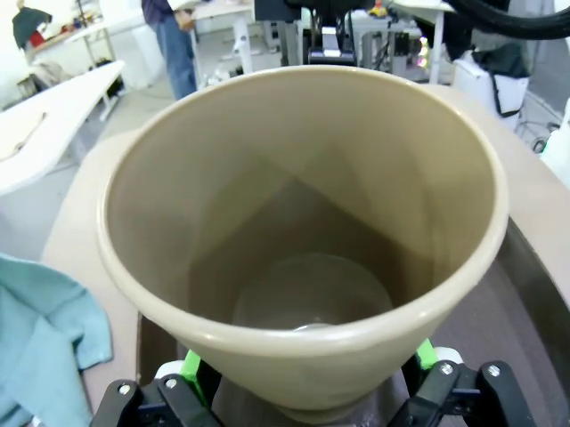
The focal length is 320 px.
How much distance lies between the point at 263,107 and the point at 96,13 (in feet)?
14.105

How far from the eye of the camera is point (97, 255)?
0.266m

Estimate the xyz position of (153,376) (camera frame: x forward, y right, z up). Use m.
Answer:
(0.170, -0.079, -0.096)

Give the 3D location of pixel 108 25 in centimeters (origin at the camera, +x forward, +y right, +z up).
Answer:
(219.8, -154.9, 170.4)

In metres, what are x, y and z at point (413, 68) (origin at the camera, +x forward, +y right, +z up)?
(2.465, 1.129, 1.314)

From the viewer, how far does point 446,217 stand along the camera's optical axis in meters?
0.090

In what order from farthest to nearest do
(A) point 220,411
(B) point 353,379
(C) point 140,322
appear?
(C) point 140,322, (A) point 220,411, (B) point 353,379

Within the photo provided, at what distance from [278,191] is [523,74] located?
2150 millimetres

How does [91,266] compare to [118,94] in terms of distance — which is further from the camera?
[118,94]

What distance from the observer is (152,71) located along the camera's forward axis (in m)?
3.036

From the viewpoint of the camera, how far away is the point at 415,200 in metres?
0.106

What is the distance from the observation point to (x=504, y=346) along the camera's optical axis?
0.568 ft

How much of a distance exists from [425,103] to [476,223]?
4.1 centimetres

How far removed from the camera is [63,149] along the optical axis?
1.632 feet

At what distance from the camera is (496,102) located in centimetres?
155.2

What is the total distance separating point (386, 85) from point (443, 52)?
2455mm

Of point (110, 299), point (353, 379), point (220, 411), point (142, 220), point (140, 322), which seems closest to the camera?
point (353, 379)

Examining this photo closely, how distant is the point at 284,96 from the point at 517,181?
31.3 centimetres

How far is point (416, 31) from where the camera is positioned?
217.4 centimetres

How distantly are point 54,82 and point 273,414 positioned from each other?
3659 mm

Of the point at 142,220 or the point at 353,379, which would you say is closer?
the point at 353,379

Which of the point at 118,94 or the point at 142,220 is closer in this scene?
the point at 142,220

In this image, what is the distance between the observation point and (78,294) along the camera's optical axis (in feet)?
0.765
